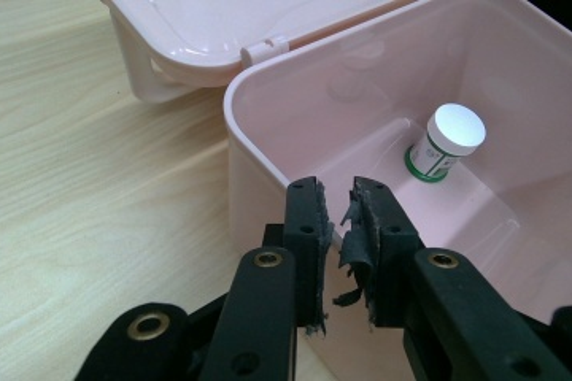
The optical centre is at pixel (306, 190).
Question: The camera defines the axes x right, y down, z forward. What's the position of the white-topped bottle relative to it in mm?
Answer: (106, -39, 246)

